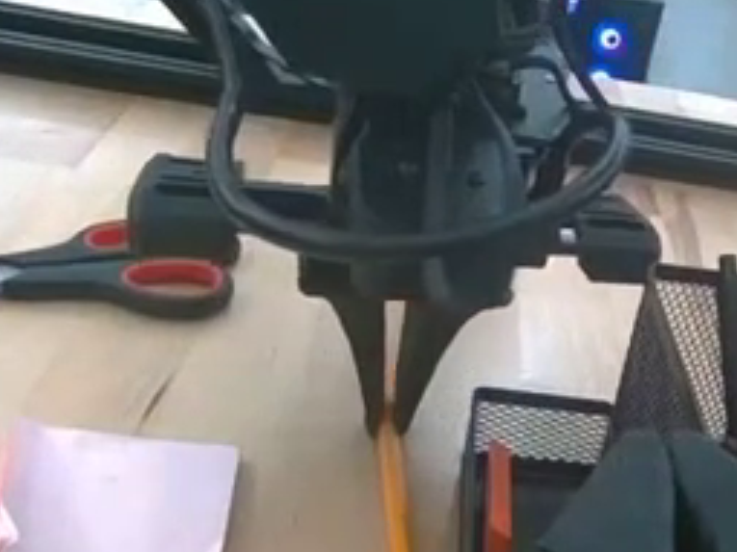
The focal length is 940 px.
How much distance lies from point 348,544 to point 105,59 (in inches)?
15.97

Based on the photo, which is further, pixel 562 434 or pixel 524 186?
pixel 562 434

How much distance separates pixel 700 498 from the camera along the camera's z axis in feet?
0.263

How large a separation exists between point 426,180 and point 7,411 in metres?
0.186

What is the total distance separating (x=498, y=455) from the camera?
33.6cm

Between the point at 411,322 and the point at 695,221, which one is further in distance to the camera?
the point at 695,221

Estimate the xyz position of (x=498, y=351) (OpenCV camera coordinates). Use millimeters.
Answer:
(61, 35, 429)

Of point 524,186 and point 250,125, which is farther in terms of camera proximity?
point 250,125

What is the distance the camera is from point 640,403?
301mm

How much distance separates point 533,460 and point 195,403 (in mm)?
134

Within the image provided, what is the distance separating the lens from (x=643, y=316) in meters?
0.305

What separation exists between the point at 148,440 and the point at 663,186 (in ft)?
1.261

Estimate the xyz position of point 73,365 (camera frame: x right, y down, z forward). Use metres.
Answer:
(-0.111, 0.036, 0.398)

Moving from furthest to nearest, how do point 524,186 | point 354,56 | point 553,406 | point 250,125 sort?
1. point 250,125
2. point 553,406
3. point 524,186
4. point 354,56

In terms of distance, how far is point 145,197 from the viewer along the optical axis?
0.329m

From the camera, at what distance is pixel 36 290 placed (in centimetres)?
43.3

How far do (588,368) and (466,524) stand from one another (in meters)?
0.129

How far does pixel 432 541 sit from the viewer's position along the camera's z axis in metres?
0.326

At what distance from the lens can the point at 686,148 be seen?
0.621 metres

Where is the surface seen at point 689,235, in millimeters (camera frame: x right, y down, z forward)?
(197, -26, 549)

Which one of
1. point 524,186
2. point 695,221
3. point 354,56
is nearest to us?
point 354,56

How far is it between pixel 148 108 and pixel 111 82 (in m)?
0.034

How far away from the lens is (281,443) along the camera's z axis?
367 millimetres
